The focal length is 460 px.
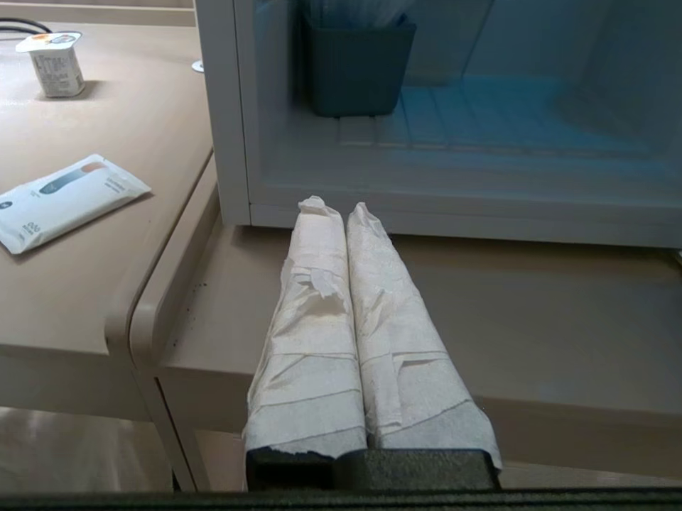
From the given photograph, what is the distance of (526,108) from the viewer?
0.44 metres

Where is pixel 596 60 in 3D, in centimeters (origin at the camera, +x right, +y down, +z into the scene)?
(24.9, -19.1, 46.9)

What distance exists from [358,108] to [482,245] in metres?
0.16

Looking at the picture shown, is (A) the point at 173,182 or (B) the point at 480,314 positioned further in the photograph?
(A) the point at 173,182

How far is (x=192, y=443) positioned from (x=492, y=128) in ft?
1.22

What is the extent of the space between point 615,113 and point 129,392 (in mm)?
474

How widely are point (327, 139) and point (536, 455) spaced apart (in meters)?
0.28

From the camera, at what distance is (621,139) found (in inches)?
16.00

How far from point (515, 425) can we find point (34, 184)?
43.7 cm

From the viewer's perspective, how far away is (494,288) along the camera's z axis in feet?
1.12

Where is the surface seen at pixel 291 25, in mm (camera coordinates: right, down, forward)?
(-39, -178, 354)

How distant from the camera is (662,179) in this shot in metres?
0.37

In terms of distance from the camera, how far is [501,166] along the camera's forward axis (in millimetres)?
366

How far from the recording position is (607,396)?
285mm

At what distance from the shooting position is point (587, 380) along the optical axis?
292mm

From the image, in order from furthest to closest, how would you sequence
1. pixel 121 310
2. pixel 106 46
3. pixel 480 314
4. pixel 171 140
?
pixel 106 46
pixel 171 140
pixel 480 314
pixel 121 310

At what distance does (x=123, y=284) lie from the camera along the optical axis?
0.28 metres

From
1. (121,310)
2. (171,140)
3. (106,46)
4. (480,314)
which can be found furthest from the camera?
(106,46)

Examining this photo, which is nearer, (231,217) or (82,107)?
(231,217)

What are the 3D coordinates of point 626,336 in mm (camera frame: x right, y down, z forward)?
(188, 54, 319)

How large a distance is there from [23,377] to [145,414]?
9.0cm

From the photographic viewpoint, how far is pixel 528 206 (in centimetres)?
34.4

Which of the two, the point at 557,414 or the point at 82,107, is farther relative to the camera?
the point at 82,107
